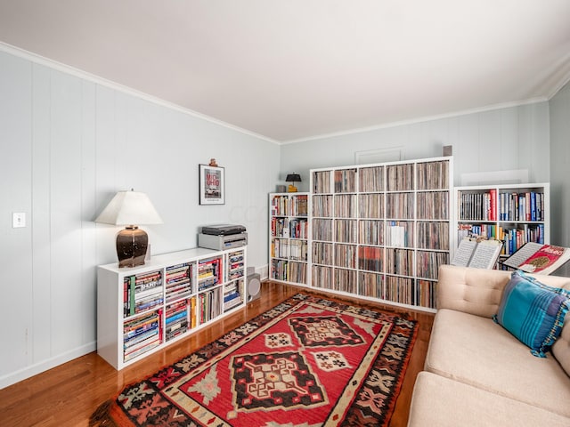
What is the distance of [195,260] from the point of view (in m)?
2.72

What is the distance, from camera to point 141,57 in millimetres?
2039

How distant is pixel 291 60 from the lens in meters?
2.11

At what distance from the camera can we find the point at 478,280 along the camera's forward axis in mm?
2031

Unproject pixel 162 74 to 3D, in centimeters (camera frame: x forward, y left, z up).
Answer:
(230, 108, 123)

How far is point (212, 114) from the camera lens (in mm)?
3330

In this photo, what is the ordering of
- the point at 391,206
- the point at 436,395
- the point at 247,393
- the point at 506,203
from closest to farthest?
the point at 436,395
the point at 247,393
the point at 506,203
the point at 391,206

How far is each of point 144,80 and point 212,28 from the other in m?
1.08

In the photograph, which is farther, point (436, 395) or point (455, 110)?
point (455, 110)

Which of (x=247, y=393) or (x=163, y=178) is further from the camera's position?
(x=163, y=178)

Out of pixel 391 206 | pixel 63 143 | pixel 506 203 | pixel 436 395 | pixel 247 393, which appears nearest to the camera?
pixel 436 395

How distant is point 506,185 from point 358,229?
1679mm

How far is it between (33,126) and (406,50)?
9.63 ft

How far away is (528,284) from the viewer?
5.60 ft

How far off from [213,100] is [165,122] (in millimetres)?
604

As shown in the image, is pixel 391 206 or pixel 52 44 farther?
pixel 391 206

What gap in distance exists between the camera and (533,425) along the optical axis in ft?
3.28

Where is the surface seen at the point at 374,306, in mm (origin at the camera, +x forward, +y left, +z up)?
(3314, -1140, -1186)

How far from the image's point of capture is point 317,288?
4008 millimetres

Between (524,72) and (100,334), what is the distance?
14.5 feet

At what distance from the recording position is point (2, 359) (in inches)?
74.5

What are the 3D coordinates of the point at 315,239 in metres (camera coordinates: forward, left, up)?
(4.02, -0.47, -0.41)

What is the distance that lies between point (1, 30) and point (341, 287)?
13.5 ft
